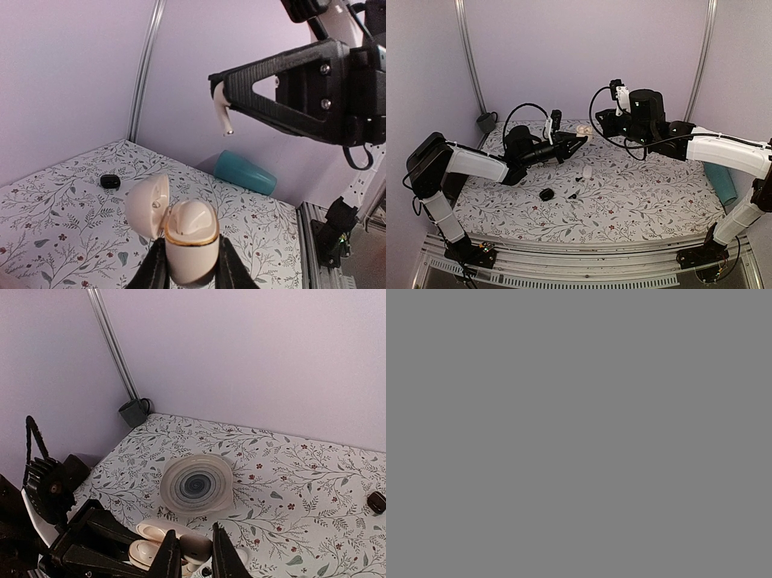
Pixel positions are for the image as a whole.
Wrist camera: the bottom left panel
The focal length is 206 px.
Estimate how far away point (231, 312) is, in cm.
43.3
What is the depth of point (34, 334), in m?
0.448
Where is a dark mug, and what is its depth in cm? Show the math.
Location: (134, 412)
Edge pixels: (123, 420), (149, 403)
Size in the image = √((149 - 123)² + (420 - 403)²) = 31 px
True size ≈ 12.4 cm
Distance from the camera = focal length · true size / size in the image = 206 · 12.4 / 31 = 82.4 cm
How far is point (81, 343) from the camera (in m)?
0.597
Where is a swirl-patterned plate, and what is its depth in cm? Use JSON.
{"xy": [196, 484], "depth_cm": 50.0}
